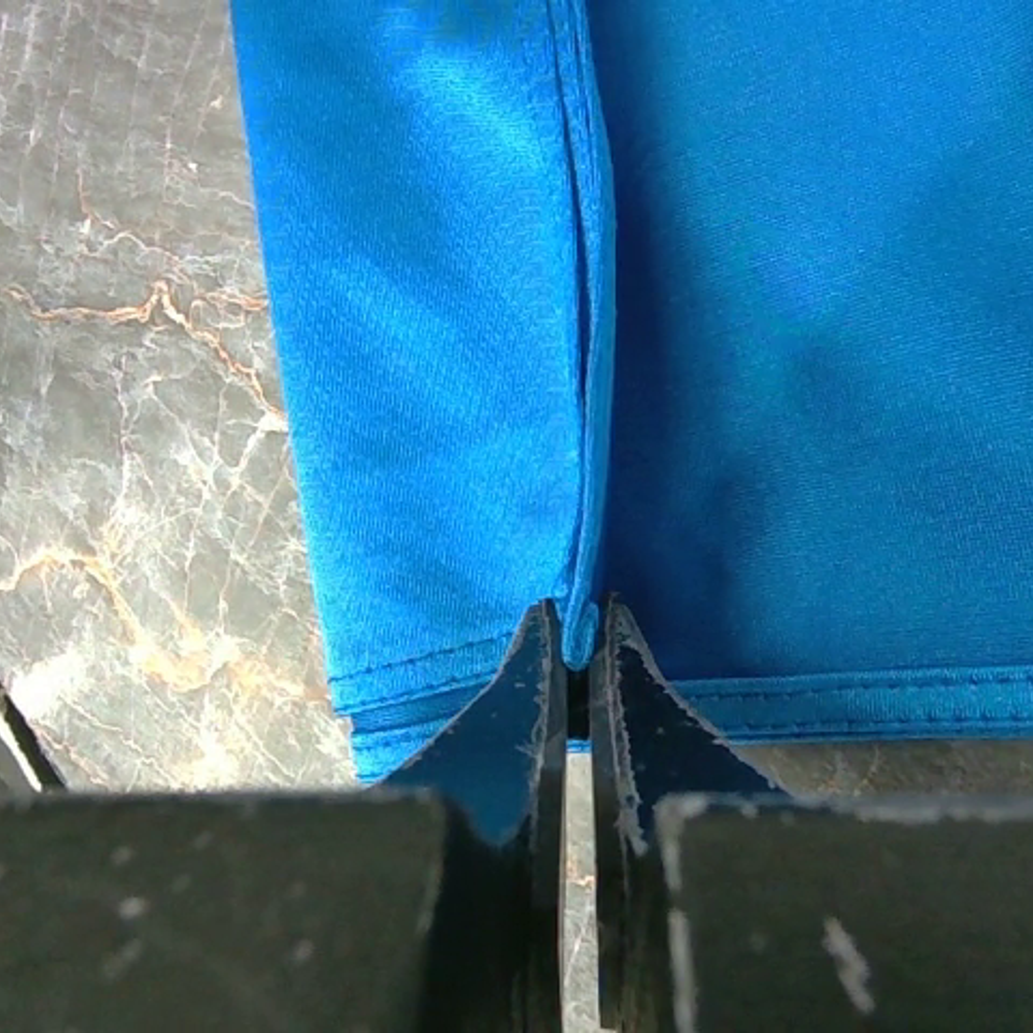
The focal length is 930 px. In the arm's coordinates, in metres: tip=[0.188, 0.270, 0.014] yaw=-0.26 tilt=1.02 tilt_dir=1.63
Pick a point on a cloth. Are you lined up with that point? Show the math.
Cloth: at (848, 321)
Spot straight below the gripper: (600, 622)
Offset right in the picture ≈ 0.042 m
Offset up in the picture ≈ 0.044 m
Picture right, in the arm's axes = (cos(yaw), sin(yaw)) = (cos(-0.26), sin(-0.26)) = (0.966, -0.257)
Picture up, in the arm's axes = (-sin(yaw), cos(yaw)) = (0.257, 0.966)
Move = offset right × picture right + offset up × picture up = 0.042 × (0.966, -0.257) + 0.044 × (0.257, 0.966) = (0.052, 0.032) m
Goal = tip + move = (0.188, 0.270) + (0.052, 0.032) = (0.240, 0.302) m
Length of the move = √(0.052² + 0.032²) = 0.061 m
Lined up (within 0.02 m)? 0.061 ≥ 0.02, so no
